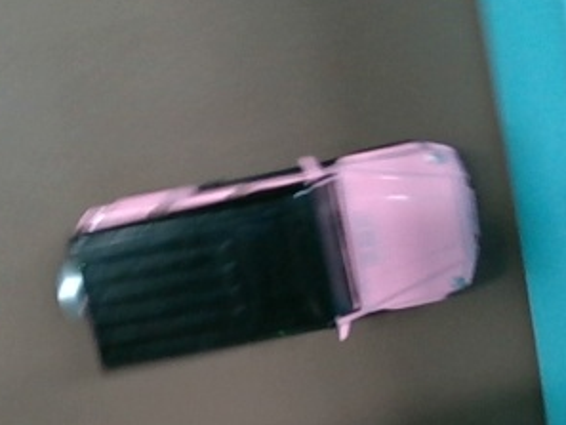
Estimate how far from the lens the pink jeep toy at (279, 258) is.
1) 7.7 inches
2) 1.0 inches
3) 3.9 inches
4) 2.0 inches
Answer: 1
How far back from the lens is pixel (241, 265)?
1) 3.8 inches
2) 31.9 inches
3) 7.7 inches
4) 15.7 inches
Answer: 3
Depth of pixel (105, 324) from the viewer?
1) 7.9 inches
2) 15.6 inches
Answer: 1
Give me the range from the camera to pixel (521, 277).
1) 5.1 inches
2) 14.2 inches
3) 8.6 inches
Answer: 3
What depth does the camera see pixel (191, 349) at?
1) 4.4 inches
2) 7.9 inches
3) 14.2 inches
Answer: 2
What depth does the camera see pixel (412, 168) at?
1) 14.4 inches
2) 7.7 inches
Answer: 2
